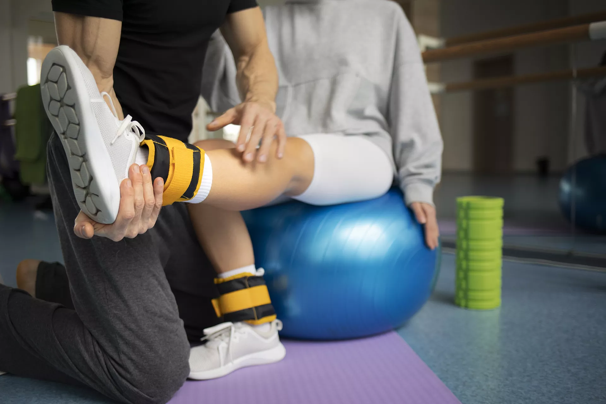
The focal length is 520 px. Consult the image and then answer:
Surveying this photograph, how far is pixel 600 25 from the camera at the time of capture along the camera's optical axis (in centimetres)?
172

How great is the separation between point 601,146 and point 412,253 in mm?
1762

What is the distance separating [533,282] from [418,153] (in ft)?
2.71

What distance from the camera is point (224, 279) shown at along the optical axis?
1.11m

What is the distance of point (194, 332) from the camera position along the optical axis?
1257 millimetres

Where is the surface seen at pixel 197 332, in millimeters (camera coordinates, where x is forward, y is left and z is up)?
(1259, 256, -317)

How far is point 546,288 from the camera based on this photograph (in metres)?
1.75

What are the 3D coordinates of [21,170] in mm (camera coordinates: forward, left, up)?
(3619, 1970, 222)

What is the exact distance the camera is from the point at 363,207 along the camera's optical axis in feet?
4.09

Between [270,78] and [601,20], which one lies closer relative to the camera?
[270,78]

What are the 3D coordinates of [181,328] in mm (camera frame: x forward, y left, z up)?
(989, 232, -241)

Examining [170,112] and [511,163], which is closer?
[170,112]

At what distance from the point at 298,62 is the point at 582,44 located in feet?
4.75

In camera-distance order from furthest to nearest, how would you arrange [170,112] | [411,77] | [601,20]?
1. [601,20]
2. [411,77]
3. [170,112]

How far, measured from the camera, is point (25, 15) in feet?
15.4

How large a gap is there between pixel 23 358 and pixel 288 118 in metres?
0.84

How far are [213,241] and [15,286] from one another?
990mm

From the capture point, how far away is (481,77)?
846cm

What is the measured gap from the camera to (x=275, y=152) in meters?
0.94

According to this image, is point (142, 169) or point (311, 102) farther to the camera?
point (311, 102)

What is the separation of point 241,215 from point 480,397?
26.2 inches

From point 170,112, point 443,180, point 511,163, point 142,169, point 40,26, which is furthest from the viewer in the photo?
point 511,163

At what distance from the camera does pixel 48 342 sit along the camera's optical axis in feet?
3.13
